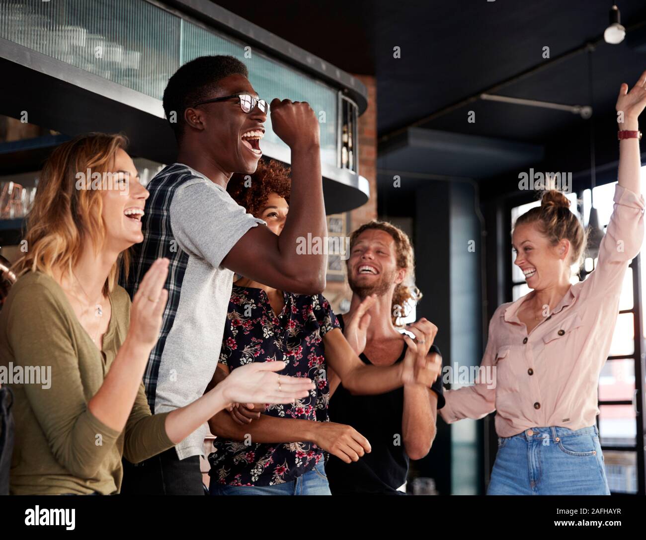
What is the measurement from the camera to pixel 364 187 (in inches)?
172

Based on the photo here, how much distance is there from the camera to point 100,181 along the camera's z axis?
4.27 feet

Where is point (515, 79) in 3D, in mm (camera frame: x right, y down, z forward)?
(1378, -1365, 5480)

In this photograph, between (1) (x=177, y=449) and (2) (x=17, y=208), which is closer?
(1) (x=177, y=449)

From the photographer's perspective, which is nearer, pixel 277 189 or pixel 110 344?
pixel 110 344

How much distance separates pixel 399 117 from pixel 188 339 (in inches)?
207

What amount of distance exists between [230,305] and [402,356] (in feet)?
1.91

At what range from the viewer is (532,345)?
6.66 feet

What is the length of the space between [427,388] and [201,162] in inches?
34.5

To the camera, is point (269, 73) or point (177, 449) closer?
point (177, 449)

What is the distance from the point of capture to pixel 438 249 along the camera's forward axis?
25.6 ft

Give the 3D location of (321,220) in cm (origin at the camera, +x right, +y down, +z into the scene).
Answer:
(0, -9, 137)

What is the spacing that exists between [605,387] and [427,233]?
2.45 meters

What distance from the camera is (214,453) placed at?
1745 mm

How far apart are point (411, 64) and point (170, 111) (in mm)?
3830

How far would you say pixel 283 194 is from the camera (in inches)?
76.6

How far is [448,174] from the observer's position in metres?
7.55

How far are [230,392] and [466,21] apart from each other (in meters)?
3.81

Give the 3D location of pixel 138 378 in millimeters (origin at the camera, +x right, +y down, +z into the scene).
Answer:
(-290, 170, 1202)

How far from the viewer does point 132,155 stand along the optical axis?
3.66 m

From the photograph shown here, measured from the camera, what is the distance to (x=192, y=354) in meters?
1.39
